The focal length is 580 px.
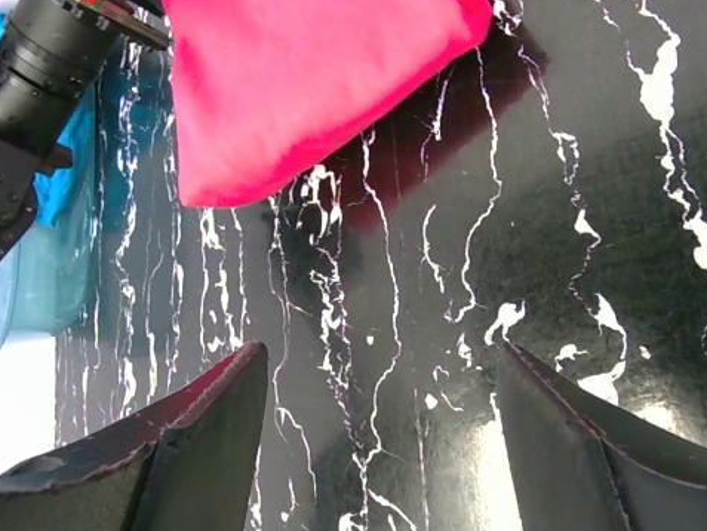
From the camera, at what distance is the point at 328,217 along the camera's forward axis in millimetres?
325

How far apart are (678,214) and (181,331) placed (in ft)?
1.203

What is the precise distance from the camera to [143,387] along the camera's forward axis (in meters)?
0.503

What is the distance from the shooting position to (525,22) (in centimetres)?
23.6

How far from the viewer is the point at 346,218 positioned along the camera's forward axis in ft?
1.027

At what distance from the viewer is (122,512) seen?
7.0 centimetres

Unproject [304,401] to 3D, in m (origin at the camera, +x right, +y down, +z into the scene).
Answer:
(-0.027, 0.077, 0.327)

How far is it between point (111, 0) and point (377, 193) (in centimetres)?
19.9

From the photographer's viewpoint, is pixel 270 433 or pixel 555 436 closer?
pixel 555 436

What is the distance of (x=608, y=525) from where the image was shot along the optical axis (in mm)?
73

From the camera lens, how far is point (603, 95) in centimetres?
20.7

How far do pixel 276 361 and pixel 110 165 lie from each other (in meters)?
0.365

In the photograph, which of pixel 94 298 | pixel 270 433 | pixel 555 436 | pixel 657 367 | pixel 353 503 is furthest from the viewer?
pixel 94 298

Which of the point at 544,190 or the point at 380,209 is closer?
the point at 544,190

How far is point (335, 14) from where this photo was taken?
26.2 cm

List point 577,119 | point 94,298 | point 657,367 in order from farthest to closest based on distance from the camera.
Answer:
1. point 94,298
2. point 577,119
3. point 657,367

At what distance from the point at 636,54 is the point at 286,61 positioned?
15.4cm

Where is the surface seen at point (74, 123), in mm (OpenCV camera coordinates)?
(-299, -152, 642)

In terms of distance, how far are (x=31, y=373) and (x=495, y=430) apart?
2.238 feet

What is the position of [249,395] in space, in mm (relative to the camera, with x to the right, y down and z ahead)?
(-23, 29, 130)

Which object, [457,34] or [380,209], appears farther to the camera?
[380,209]

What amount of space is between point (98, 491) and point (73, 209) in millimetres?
673

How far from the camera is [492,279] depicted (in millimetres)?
236
